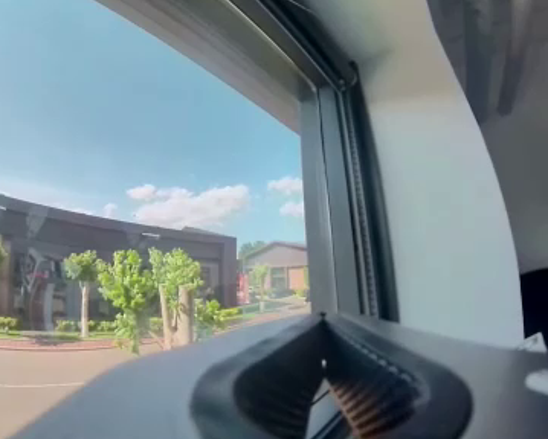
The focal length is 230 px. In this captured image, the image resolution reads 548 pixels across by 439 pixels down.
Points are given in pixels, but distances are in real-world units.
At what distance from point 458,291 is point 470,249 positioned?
85mm

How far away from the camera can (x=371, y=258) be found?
0.436 m

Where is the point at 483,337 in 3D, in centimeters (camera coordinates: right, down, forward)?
(37.3, 23.0, 29.5)

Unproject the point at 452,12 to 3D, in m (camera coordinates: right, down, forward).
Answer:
(0.564, -0.692, 0.446)

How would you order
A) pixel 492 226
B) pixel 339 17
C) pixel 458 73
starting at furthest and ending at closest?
pixel 458 73 → pixel 339 17 → pixel 492 226

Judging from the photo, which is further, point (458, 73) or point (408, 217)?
point (458, 73)

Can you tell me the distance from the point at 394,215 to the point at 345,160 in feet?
0.550

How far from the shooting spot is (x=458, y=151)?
365mm

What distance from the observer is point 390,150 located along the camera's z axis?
0.476m

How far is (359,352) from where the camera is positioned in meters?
0.075

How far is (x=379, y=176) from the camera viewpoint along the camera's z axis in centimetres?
48.9

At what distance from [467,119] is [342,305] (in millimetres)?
482

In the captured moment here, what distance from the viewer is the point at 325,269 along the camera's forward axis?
486 millimetres

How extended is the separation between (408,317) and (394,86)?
1.824 feet

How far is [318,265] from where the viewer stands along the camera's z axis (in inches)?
19.57

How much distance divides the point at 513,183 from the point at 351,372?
1.456 m

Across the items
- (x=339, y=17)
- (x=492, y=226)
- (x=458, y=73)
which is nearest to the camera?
(x=492, y=226)

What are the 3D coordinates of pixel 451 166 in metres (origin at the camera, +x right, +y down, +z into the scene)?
(0.356, -0.105, 0.374)

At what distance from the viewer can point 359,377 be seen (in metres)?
0.076

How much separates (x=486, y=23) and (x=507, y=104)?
25.84 inches

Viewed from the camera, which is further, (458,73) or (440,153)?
(458,73)

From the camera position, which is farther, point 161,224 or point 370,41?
point 370,41

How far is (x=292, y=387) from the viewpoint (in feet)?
0.270
